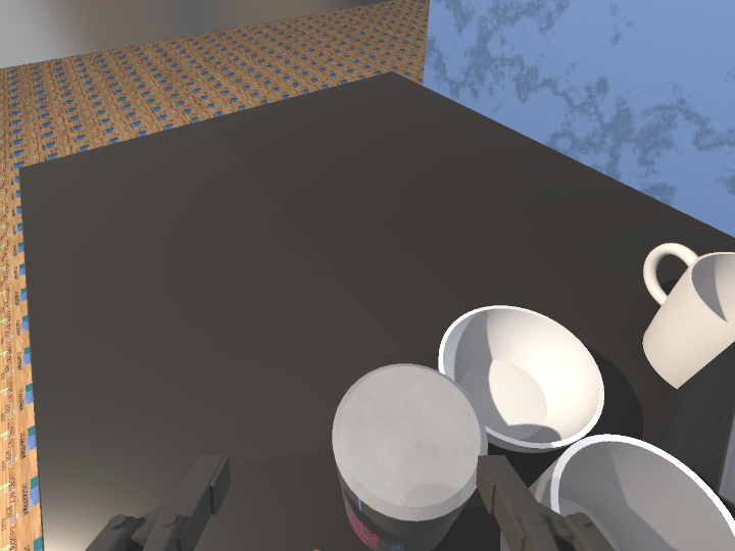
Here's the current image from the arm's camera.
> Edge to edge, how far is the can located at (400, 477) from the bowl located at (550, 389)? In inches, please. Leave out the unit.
0.6
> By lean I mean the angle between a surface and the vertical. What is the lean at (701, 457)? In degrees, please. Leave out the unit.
0
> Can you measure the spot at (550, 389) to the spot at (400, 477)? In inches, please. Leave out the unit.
7.3
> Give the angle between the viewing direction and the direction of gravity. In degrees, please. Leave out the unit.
44
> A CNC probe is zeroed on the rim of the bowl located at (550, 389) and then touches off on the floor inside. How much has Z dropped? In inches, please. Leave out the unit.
1.8
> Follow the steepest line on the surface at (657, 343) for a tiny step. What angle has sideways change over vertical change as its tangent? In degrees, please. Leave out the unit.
6
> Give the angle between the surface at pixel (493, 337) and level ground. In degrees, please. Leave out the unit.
63
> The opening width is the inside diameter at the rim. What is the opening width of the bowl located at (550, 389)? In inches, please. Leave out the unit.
4.1
